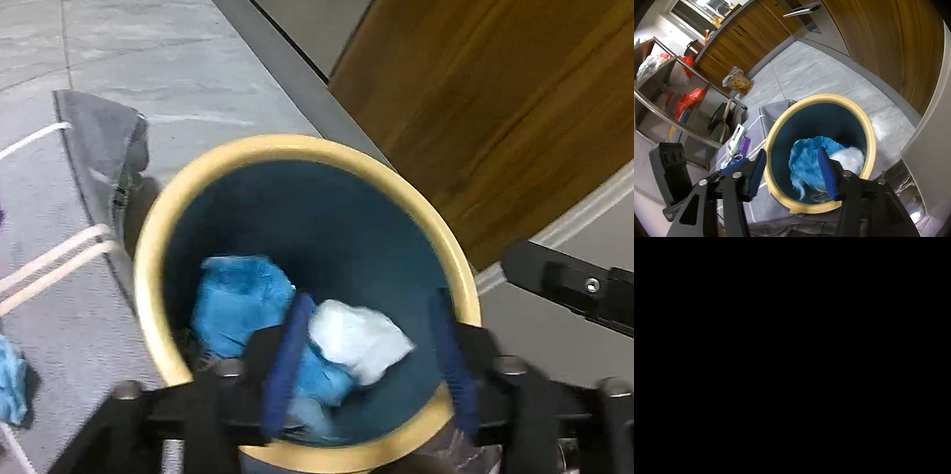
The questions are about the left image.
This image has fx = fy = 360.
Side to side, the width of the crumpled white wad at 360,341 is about 9.2 cm.
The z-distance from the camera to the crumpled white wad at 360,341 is 33.1 cm.
